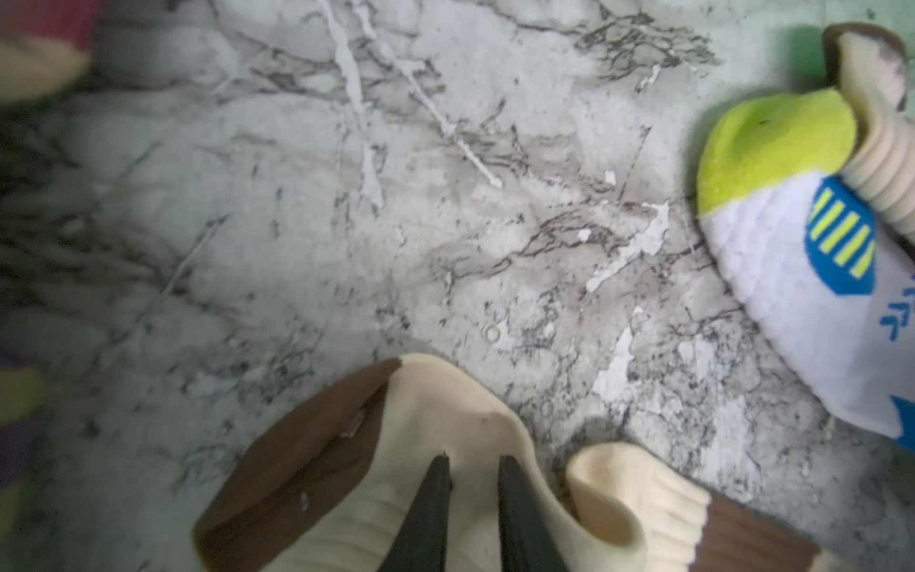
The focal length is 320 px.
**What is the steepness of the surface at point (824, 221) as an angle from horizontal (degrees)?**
About 21°.

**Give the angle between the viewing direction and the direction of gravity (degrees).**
About 13°.

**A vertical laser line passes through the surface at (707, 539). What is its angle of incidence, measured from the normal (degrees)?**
About 3°.

